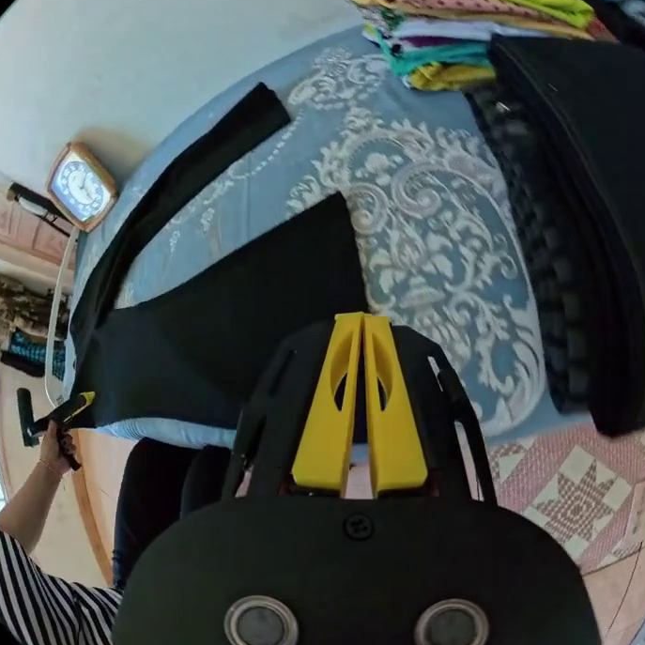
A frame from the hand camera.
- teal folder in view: No
